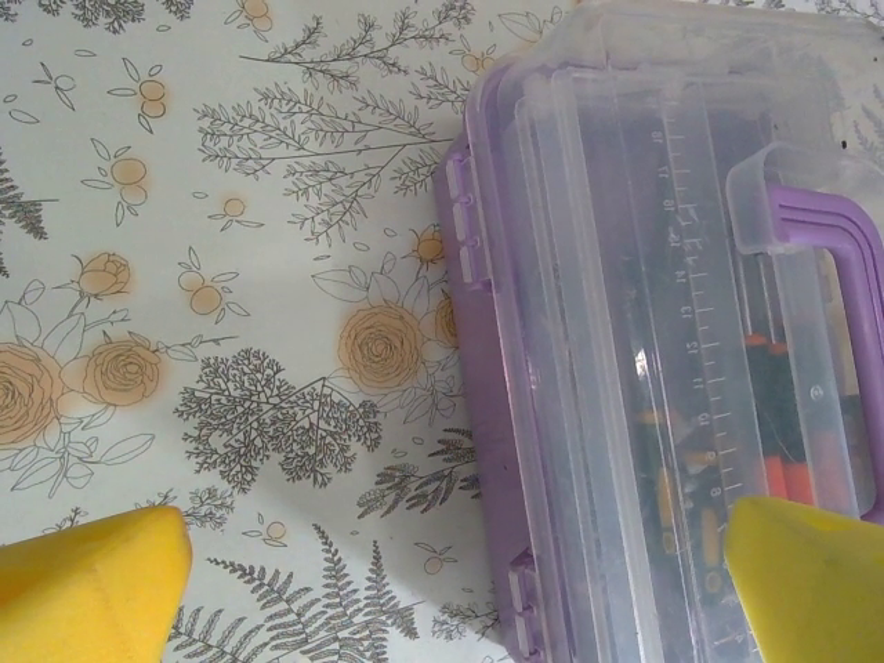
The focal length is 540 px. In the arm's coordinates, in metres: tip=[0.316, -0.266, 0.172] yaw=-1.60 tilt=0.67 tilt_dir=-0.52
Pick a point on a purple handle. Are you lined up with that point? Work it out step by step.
Purple handle: pixel (815, 220)
Spot straight below the gripper: (333, 452)
Gap right in the picture ≈ 0.140 m
Gap up in the picture ≈ 0.080 m
Picture right, in the arm's axes = (cos(yaw), sin(yaw)) = (cos(-1.60), sin(-1.60)) = (-0.029, -1.000)
Picture up, in the arm's axes = (-sin(yaw), cos(yaw)) = (1.000, -0.029)
Move = gap right × picture right + gap up × picture up = 0.140 × (-0.029, -1.000) + 0.080 × (1.000, -0.029) = (0.076, -0.142) m
Goal = tip + move = (0.316, -0.266) + (0.076, -0.142) = (0.392, -0.408) m
Length of the move = √(0.076² + (-0.142)²) = 0.161 m
Lined up (within 0.02 m)? 0.161 ≥ 0.02, so no
